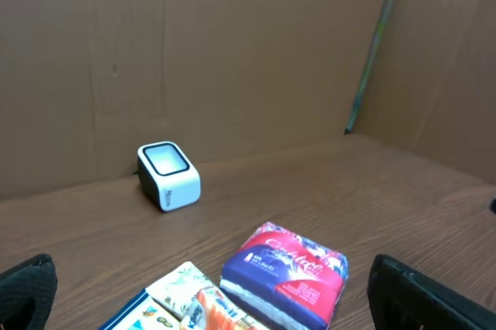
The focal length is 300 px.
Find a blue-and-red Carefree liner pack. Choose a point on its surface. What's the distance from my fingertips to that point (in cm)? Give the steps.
Where the fingertips would meet: at (203, 271), depth ≈ 9.5 cm
Blue-and-red Carefree liner pack: at (284, 273), depth ≈ 35.8 cm
Ahead = object depth - fingertip depth = 35.8 - 9.5 = 26.3 cm
Right of the fingertips ≈ 9.4 cm
Down from the fingertips ≈ 9.7 cm
Total distance = √(ahead² + right² + down²) = √(26.3² + 9.4² + 9.7²) = 29.6 cm
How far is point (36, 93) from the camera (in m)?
0.51
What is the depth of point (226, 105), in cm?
72.6
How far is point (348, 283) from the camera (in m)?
0.43
